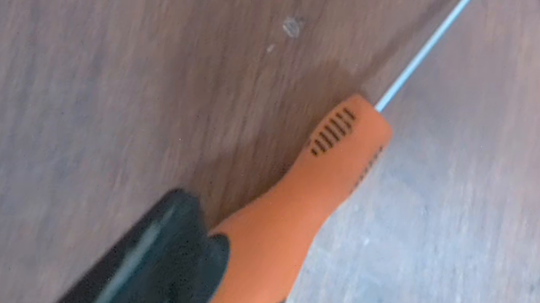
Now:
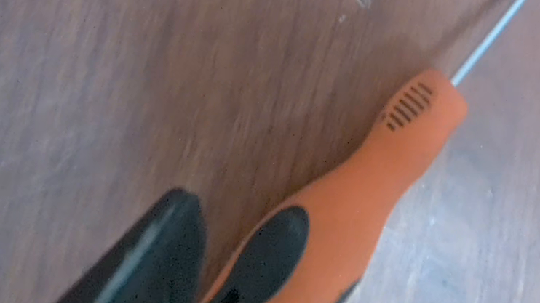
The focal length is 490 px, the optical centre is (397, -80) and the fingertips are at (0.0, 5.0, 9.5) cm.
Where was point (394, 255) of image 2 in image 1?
[328, 276]
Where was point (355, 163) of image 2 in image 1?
[280, 190]
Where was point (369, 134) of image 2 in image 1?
[296, 160]
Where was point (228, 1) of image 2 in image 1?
[155, 36]
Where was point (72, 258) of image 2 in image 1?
[5, 291]
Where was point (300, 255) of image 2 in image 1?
[220, 281]
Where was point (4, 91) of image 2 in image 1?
out of view
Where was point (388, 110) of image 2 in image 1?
[313, 136]
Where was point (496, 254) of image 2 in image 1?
[432, 270]
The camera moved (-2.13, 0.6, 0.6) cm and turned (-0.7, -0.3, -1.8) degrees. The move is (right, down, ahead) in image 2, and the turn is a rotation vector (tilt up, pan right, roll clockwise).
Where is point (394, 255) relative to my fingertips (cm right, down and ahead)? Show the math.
Match in image 1: (328, 276)
Lens distortion: small
With the camera's turn undone = (328, 276) rotated by (0.7, 0.3, 1.8) degrees = (320, 264)
Parallax in x = 320 - 394 = -74 px
Pixels from centre = 320 - 397 = -77 px
Depth = (focal length * move right - pixels from centre * move ahead) / parallax = (490 * (-2.13) - (-77) * 0.6) / (-74) = (-1043.7 - (-46.2)) / (-74) = -997.5 / (-74) = 13.5 cm
Right of the camera ≈ -0.1 cm
Down from the camera ≈ 8.7 cm
From the fingertips = (right, down, depth) - fingertips = (-0.1, 8.7, 13.5) - (0.0, 5.0, 9.5) = (-0.1, 3.7, 4.0) cm
Between the fingers? no
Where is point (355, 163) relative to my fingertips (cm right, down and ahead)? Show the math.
Match in image 1: (280, 190)
Lens distortion: small
With the camera's turn undone = (280, 190) rotated by (0.7, 0.3, 1.8) degrees = (275, 178)
Parallax in x = 275 - 355 = -80 px
Pixels from centre = 275 - 397 = -122 px
Depth = (focal length * move right - pixels from centre * move ahead) / parallax = (490 * (-2.13) - (-122) * 0.6) / (-80) = (-1043.7 - (-73.2)) / (-80) = -970.5 / (-80) = 12.1 cm
Right of the camera ≈ -1.0 cm
Down from the camera ≈ 5.6 cm
From the fingertips = (right, down, depth) - fingertips = (-1.0, 5.6, 12.1) - (0.0, 5.0, 9.5) = (-1.0, 0.6, 2.6) cm
Between the fingers? no
